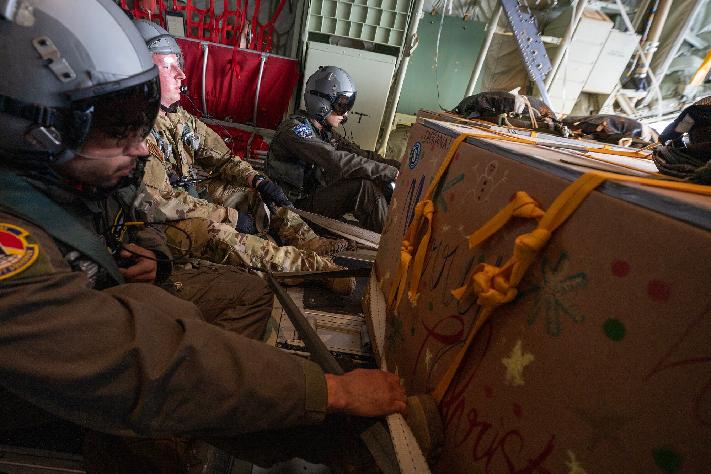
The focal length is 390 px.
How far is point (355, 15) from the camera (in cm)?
235.8
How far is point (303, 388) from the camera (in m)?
0.700
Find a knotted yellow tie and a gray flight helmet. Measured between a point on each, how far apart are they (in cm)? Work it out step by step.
Knotted yellow tie: pixel (522, 258), depth ≈ 60.0 cm
Gray flight helmet: pixel (329, 92), depth ≈ 201.0 cm
Difference in the image plane ≈ 86.0 cm
Depth difference = 201.0 - 60.0 = 141.0 cm
Distance = √(difference in the image plane² + depth difference²) = √(86.0² + 141.0²) = 165.2 cm
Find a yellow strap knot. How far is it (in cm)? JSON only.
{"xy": [490, 286], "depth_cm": 63.0}
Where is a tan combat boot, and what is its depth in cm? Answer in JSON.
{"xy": [325, 246], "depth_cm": 168.0}
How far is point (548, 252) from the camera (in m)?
0.592
